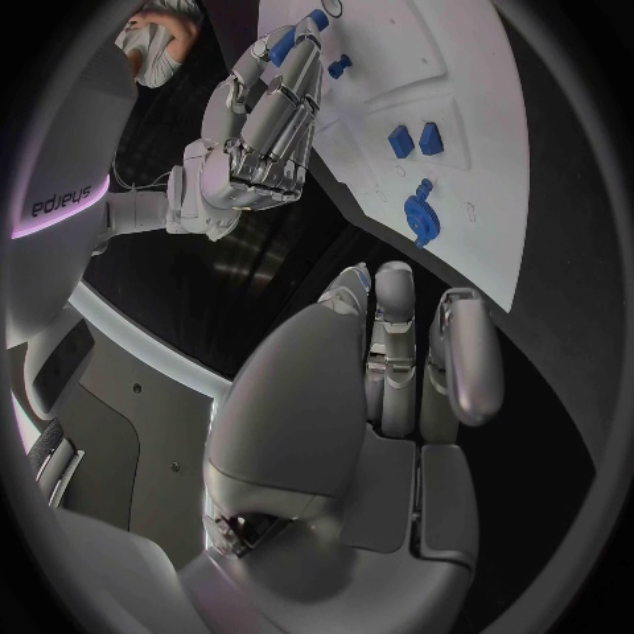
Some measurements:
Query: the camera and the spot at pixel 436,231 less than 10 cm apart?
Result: no
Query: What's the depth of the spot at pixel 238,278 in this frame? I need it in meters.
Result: About 0.906 m from the camera.
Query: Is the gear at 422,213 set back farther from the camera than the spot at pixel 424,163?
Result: yes
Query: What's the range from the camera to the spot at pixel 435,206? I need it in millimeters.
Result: Around 178 mm.
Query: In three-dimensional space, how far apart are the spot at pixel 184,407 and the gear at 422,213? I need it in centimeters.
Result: About 146.3 cm apart.
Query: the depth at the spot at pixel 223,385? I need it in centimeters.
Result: Roughly 129.2 cm.
